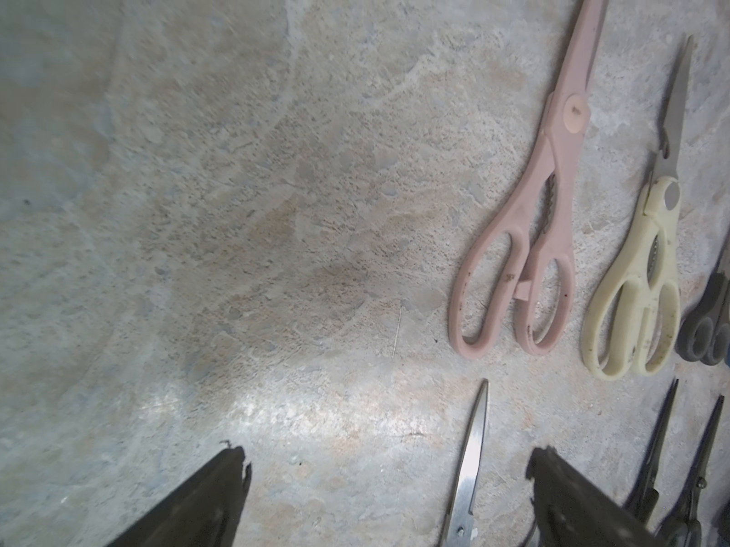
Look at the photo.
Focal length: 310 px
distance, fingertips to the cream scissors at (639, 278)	18.3 cm.
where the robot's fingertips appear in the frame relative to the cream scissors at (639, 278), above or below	Below.
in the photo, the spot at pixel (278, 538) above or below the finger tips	Below.
